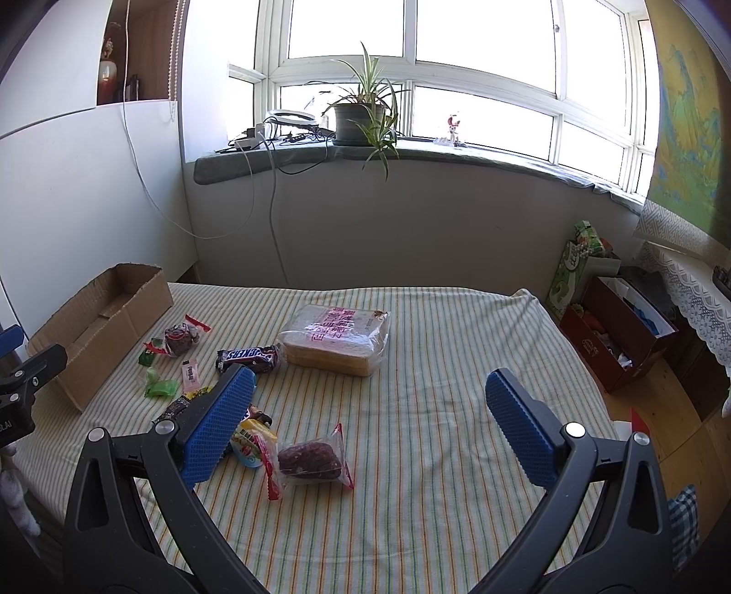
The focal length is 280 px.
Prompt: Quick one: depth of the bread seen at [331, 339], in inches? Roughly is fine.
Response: 11

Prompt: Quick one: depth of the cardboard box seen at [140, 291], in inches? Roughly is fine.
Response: 12

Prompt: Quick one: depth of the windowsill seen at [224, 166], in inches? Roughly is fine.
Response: 25

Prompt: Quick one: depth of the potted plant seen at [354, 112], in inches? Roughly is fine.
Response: 23

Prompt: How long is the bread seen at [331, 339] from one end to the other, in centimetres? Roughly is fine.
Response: 11

